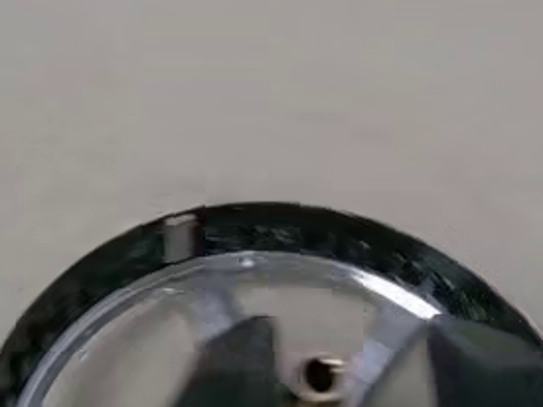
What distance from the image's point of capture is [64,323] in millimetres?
117

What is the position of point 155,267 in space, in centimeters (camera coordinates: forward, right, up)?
(12.0, -1.8, -1.0)

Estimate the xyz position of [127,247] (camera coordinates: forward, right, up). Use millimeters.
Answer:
(121, -23, -7)

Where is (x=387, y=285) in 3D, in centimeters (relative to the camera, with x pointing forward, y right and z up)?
(12.0, 1.8, -1.3)

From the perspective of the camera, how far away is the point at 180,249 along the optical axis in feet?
0.395

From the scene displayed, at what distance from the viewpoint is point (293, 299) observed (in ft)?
0.397

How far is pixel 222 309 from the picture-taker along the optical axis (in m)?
0.119

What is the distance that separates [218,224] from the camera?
0.121 metres

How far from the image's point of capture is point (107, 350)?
11.8 cm

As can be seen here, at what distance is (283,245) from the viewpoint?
12.0 cm

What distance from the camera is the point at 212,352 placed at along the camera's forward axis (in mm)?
84

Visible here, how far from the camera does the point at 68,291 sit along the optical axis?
0.119 meters
